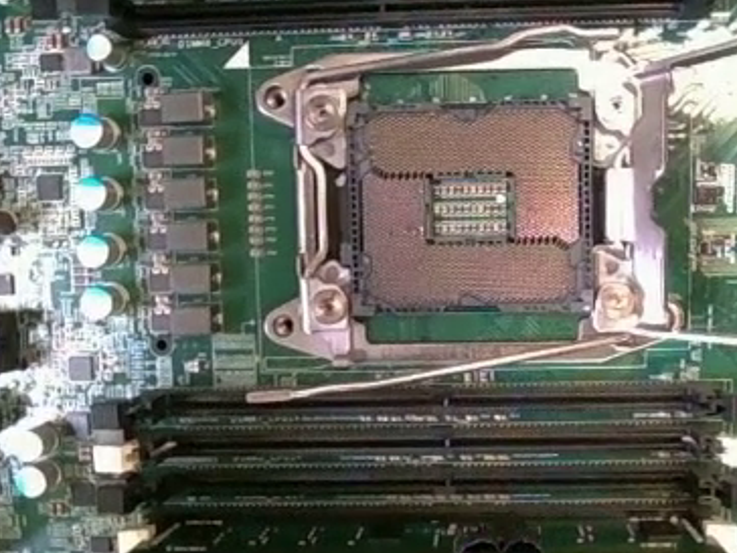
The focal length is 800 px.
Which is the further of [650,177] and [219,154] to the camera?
[219,154]

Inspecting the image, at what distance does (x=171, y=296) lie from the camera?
0.206 meters

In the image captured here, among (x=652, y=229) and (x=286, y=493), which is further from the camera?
(x=286, y=493)

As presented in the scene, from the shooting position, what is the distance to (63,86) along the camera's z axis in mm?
209

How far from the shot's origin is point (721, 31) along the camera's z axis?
186 millimetres

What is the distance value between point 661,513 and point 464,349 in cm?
6.3

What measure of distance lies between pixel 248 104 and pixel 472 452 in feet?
0.336

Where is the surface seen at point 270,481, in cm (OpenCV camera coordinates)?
(-2.5, 5.2, 20.1)

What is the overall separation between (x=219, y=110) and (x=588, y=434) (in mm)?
121

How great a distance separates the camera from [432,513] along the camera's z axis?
19.7 cm

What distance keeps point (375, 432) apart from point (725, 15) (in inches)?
5.16

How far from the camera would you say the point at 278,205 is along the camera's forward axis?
202 mm

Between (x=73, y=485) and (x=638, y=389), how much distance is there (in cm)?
14.7

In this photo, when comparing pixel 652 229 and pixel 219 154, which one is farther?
pixel 219 154

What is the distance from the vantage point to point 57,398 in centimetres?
21.2

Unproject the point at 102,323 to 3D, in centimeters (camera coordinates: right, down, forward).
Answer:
(-6.7, 1.2, 20.9)

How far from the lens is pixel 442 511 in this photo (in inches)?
7.74

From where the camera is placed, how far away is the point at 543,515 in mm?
192

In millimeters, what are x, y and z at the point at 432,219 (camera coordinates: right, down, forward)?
(16, -14, 195)

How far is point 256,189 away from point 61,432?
3.21 inches

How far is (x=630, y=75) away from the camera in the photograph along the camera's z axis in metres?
0.186
